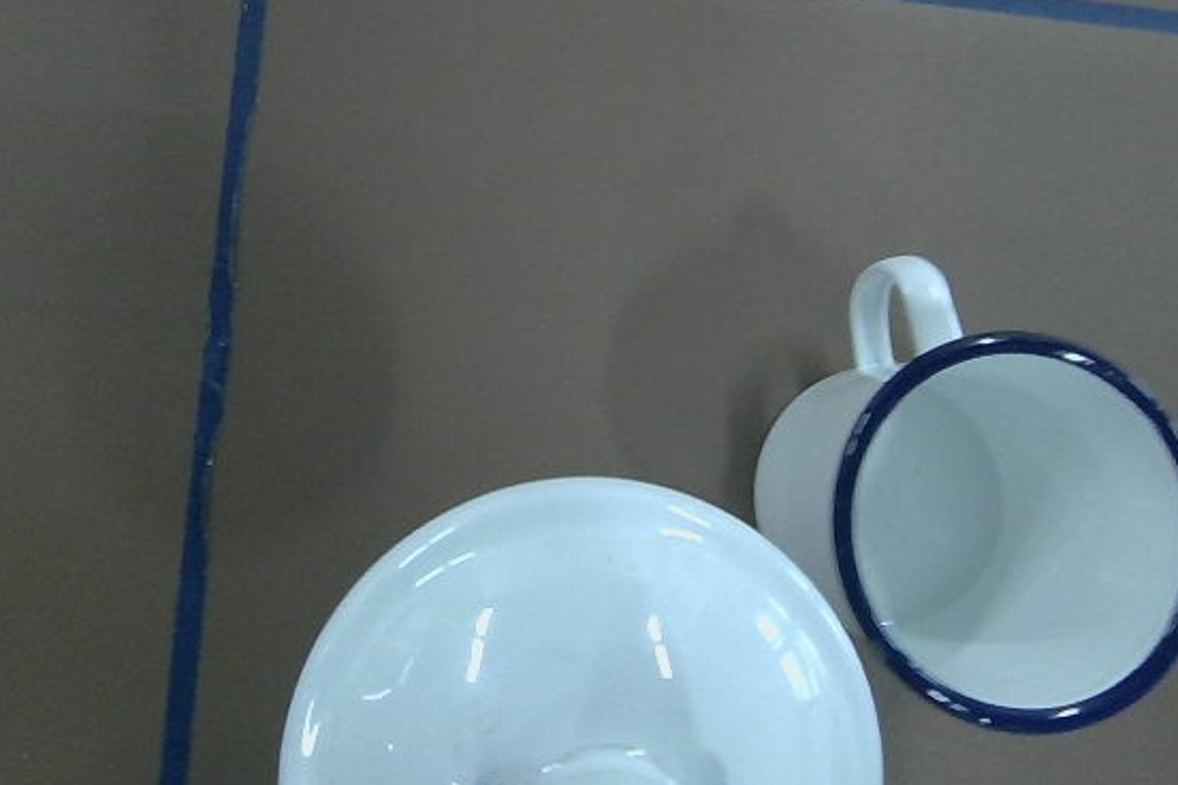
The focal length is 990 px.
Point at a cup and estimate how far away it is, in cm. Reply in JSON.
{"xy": [989, 502], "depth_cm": 33.4}
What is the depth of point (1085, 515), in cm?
29.9
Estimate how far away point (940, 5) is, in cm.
39.1
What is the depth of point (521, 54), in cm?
37.7
